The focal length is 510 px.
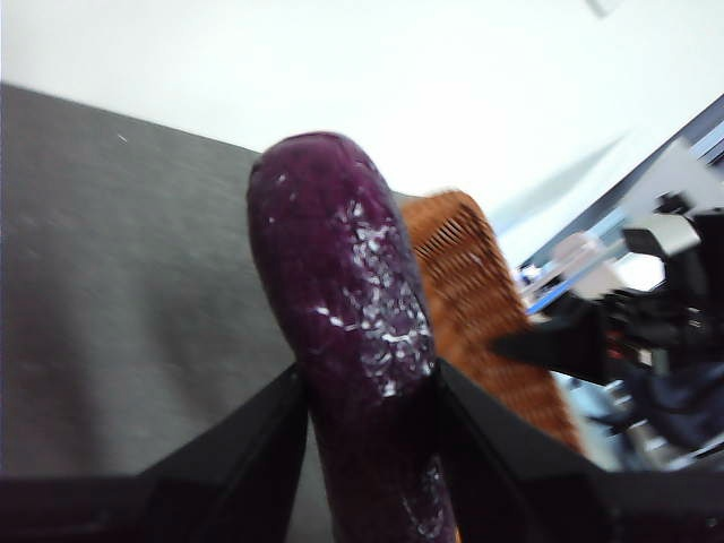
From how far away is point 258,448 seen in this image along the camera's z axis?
8.9 cm

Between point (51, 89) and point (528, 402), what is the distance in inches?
23.97

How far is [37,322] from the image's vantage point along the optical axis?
41.5cm

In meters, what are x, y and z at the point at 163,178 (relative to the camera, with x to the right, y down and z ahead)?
(-0.255, -0.116, 0.634)

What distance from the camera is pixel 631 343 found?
37.5 centimetres

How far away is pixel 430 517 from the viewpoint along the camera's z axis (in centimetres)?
11.9

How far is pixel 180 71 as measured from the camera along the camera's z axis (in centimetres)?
63.9

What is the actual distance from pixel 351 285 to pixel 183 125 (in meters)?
0.69

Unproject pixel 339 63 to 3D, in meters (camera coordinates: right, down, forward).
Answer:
(-0.044, -0.295, 0.728)

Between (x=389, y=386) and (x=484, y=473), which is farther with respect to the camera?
(x=389, y=386)

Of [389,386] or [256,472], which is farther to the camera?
[389,386]

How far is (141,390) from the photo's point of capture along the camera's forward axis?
0.43m

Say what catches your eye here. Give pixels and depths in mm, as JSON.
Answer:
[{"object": "eggplant", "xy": [345, 307], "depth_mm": 104}]

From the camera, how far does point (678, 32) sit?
3.235ft

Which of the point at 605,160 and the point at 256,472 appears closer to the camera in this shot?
the point at 256,472

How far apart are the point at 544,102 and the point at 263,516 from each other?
1.05 m

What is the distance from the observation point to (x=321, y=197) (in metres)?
0.10

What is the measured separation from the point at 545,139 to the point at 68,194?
94.1cm
